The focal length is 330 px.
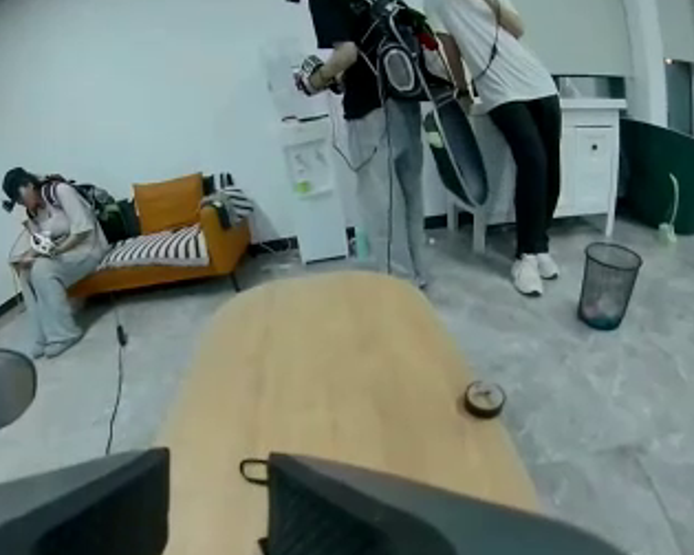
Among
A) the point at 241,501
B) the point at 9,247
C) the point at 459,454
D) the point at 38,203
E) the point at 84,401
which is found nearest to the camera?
the point at 241,501

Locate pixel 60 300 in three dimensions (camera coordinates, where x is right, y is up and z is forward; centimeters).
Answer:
(-160.8, -11.6, 143.0)

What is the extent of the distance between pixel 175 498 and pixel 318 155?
1820mm

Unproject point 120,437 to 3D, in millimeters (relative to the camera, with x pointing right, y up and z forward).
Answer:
(-764, -582, 912)

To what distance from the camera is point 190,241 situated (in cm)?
170.9

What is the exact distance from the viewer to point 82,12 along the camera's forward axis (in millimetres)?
1473

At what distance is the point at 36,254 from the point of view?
135.4cm

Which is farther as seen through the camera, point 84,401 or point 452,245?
point 452,245

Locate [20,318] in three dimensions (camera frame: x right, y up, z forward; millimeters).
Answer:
(-2691, -323, 1899)

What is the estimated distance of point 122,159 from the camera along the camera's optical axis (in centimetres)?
193.8

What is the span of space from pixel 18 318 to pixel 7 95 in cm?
194.8

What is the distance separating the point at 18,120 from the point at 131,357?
2.25m

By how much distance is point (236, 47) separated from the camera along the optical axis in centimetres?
179.9

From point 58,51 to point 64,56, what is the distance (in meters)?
0.08

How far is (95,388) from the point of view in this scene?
113.8cm

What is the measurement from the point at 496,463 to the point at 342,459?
19.1 cm

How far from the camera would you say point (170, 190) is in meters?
1.98

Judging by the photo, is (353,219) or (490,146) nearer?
(490,146)

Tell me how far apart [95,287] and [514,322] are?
2295 mm

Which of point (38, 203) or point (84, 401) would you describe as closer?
point (84, 401)

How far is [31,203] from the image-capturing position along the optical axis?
4.552 ft

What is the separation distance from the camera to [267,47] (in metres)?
1.67

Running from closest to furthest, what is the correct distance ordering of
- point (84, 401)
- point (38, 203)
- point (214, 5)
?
point (84, 401), point (38, 203), point (214, 5)
